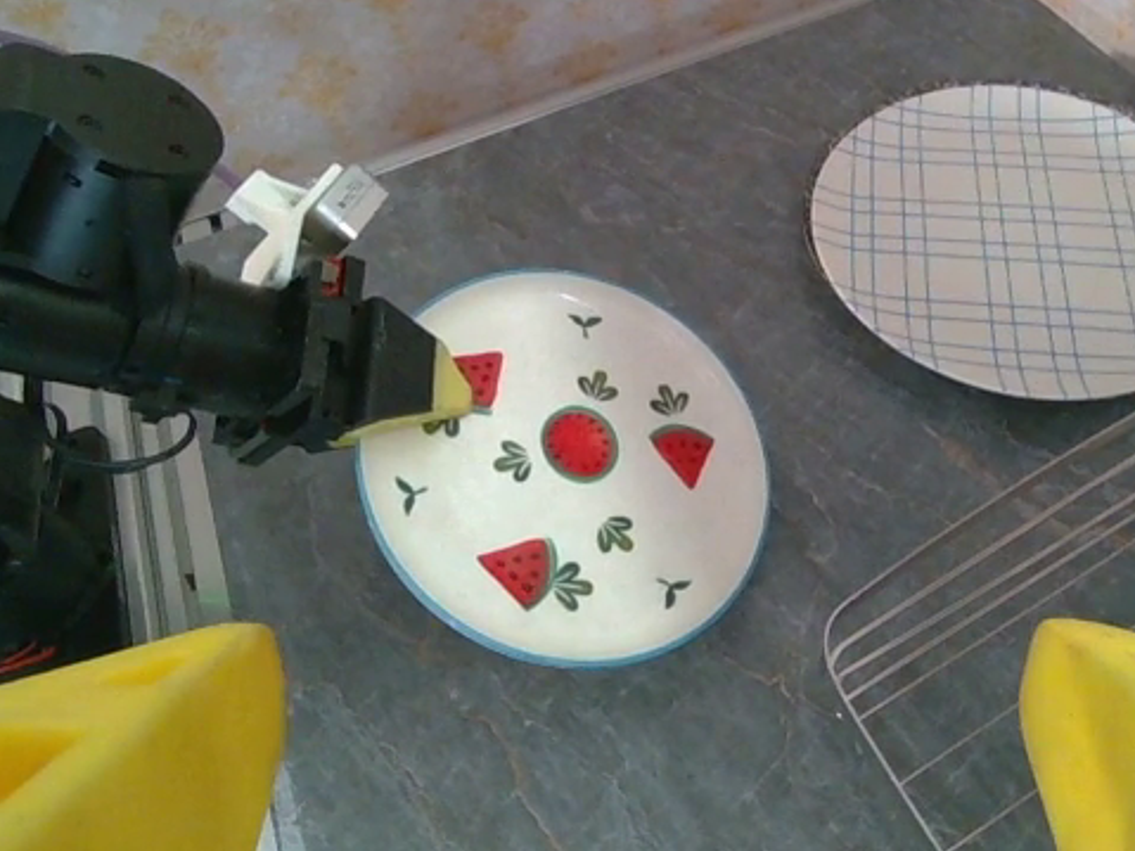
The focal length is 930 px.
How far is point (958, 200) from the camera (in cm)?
59.4
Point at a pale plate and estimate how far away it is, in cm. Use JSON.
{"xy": [1027, 240], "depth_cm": 56.9}
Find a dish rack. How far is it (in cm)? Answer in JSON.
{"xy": [927, 645], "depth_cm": 45.2}
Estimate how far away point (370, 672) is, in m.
0.462
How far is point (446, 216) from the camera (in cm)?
65.1
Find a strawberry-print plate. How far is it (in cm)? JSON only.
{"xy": [579, 525], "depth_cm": 44.0}
